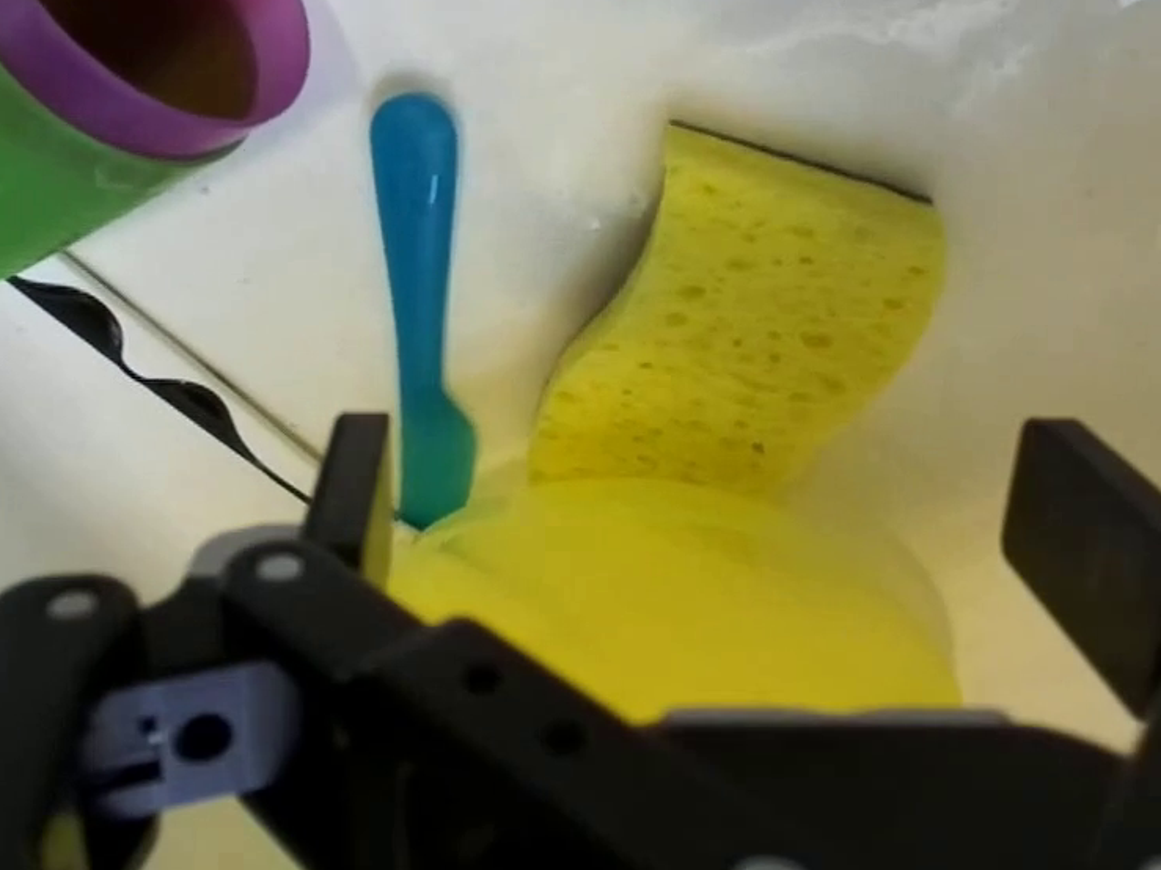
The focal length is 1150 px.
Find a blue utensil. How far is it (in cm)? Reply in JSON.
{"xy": [410, 120], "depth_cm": 28.6}
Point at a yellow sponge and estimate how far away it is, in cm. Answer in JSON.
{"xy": [759, 327], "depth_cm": 28.5}
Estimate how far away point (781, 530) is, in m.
0.306
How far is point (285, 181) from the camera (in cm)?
30.8
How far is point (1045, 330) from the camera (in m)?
0.298
